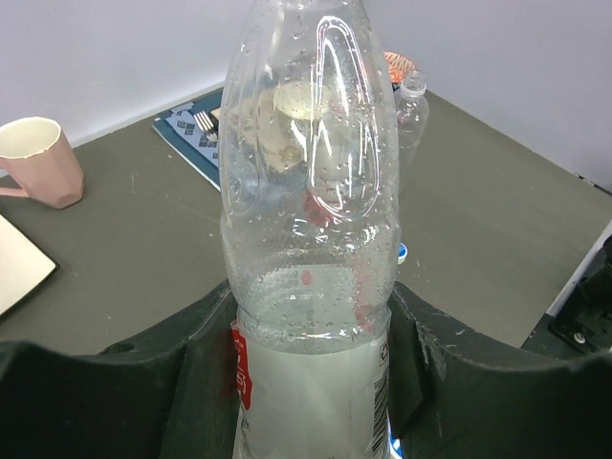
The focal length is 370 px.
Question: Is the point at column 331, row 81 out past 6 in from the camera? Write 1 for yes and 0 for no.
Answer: 0

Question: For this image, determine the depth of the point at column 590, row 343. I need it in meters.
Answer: Close to 0.478 m.

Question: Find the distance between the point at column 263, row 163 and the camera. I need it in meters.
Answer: The depth is 0.094 m.

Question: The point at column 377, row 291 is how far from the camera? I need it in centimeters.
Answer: Its depth is about 10.0 cm.

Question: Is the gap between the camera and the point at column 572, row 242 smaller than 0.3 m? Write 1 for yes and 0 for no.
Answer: 0

